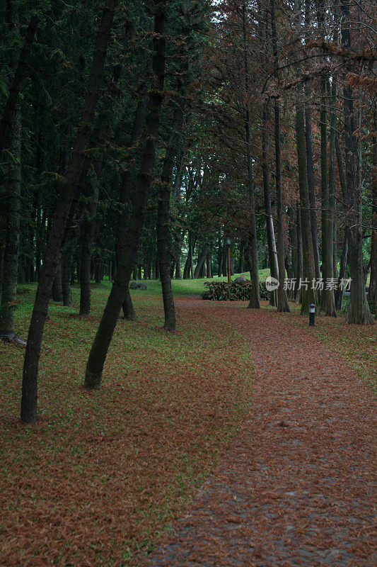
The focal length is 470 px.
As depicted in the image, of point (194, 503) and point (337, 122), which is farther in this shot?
point (337, 122)

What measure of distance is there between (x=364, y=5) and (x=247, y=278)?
2603 centimetres

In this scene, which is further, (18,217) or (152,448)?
(18,217)

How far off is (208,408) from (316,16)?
966cm

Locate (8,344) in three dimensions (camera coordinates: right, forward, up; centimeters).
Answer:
(-373, 963, -126)

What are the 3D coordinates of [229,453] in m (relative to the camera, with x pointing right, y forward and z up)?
(0.47, 5.34, -1.95)

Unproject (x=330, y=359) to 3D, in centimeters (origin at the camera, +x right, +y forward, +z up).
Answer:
(330, 1082, -177)

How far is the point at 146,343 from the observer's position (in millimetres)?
12344

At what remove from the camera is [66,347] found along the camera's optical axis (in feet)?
35.2

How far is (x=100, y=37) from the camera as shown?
241 inches

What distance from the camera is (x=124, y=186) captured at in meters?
15.5

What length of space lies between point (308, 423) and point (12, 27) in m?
9.56

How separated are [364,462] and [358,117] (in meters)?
14.0

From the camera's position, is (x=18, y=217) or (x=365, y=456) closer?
(x=365, y=456)

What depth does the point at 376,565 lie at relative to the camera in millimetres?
3203

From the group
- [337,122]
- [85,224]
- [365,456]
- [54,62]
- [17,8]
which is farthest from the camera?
[337,122]

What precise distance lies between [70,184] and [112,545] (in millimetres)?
4049

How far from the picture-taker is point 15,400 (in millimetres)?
6875

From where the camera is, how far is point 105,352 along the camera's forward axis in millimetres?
7582

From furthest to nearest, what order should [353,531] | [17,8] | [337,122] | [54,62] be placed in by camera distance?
[337,122]
[54,62]
[17,8]
[353,531]

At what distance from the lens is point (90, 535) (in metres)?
3.56

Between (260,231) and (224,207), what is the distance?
7775 millimetres

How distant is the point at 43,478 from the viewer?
4516mm
